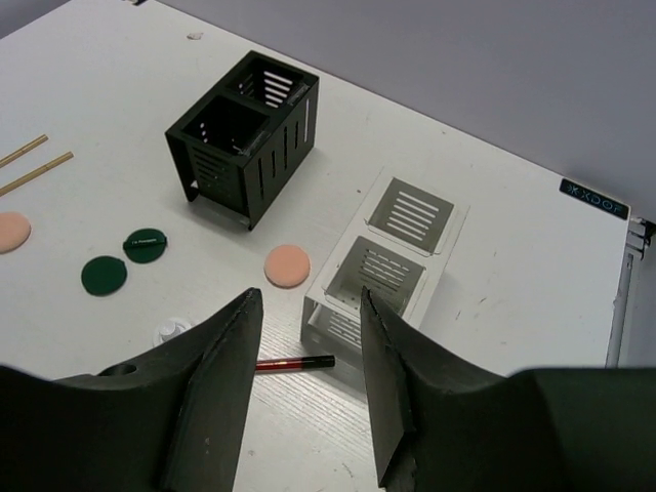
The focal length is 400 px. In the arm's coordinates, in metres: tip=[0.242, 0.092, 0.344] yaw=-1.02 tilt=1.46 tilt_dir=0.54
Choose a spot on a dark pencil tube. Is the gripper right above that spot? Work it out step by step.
Dark pencil tube: pixel (320, 361)
Where the gripper would land: (296, 434)
Offset right in the picture ≈ 0.023 m
Offset up in the picture ≈ 0.077 m
Picture right, in the arm's axes = (cos(yaw), sin(yaw)) = (cos(-1.02), sin(-1.02)) = (0.523, -0.852)
Picture up, in the arm's axes = (-sin(yaw), cos(yaw)) = (0.852, 0.523)
Move = offset right × picture right + offset up × picture up = 0.023 × (0.523, -0.852) + 0.077 × (0.852, 0.523) = (0.078, 0.021) m
Target = tip + move = (0.242, 0.092) + (0.078, 0.021) = (0.320, 0.113) m
Distance to move = √(0.078² + 0.021²) = 0.081 m
Lined up (within 0.02 m)? 0.081 ≥ 0.02, so no
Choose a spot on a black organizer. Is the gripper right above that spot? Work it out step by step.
Black organizer: pixel (221, 168)
Where the gripper would land: (296, 434)
Offset right in the picture ≈ -0.105 m
Offset up in the picture ≈ 0.274 m
Picture right, in the arm's axes = (cos(yaw), sin(yaw)) = (cos(-1.02), sin(-1.02)) = (0.523, -0.852)
Picture up, in the arm's axes = (-sin(yaw), cos(yaw)) = (0.852, 0.523)
Move = offset right × picture right + offset up × picture up = -0.105 × (0.523, -0.852) + 0.274 × (0.852, 0.523) = (0.179, 0.233) m
Target = tip + move = (0.242, 0.092) + (0.179, 0.233) = (0.421, 0.325) m
Distance to move = √(0.179² + 0.233²) = 0.294 m
Lined up (within 0.02 m)? 0.294 ≥ 0.02, so no
